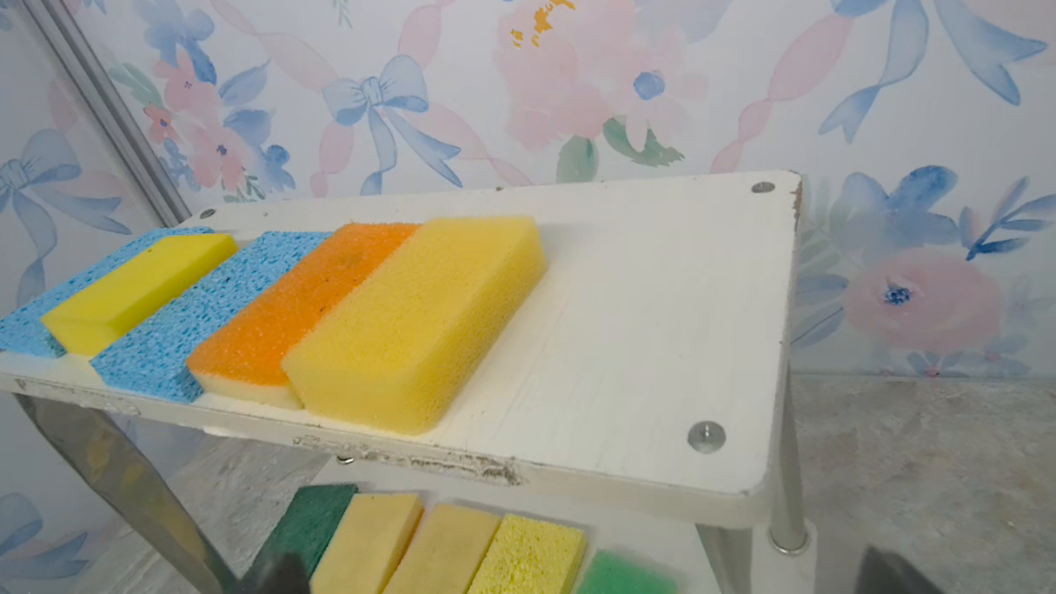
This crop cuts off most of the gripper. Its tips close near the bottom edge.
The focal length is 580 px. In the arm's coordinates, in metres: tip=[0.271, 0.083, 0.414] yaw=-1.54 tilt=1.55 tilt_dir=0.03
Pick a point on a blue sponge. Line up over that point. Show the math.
Blue sponge: pixel (142, 365)
Spot straight below the gripper: below the image
Offset right in the image ~ -0.225 m
Offset up in the image ~ 0.170 m
Image right, in the arm's axes = (cos(yaw), sin(yaw)) = (cos(-1.54), sin(-1.54)) = (0.031, -1.000)
Image up, in the arm's axes = (-sin(yaw), cos(yaw)) = (1.000, 0.031)
Move = offset right * image right + offset up * image up = -0.225 * (0.031, -1.000) + 0.170 * (1.000, 0.031) = (0.163, 0.230) m
New position = tip + move = (0.271, 0.083) + (0.163, 0.230) = (0.434, 0.313) m
Distance to move = sqrt(0.163**2 + 0.230**2) = 0.282 m
Lined up before moving (within 0.02 m)? 0.282 >= 0.02, so no
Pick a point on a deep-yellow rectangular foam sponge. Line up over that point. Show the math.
Deep-yellow rectangular foam sponge: pixel (385, 362)
Spot straight below the gripper: below the image
Offset right in the image ~ -0.081 m
Offset up in the image ~ 0.120 m
Image right, in the arm's axes = (cos(yaw), sin(yaw)) = (cos(-1.54), sin(-1.54)) = (0.031, -1.000)
Image up, in the arm's axes = (-sin(yaw), cos(yaw)) = (1.000, 0.031)
Move = offset right * image right + offset up * image up = -0.081 * (0.031, -1.000) + 0.120 * (1.000, 0.031) = (0.117, 0.085) m
New position = tip + move = (0.271, 0.083) + (0.117, 0.085) = (0.388, 0.168) m
Distance to move = sqrt(0.117**2 + 0.085**2) = 0.145 m
Lined up before moving (within 0.02 m)? 0.145 >= 0.02, so no
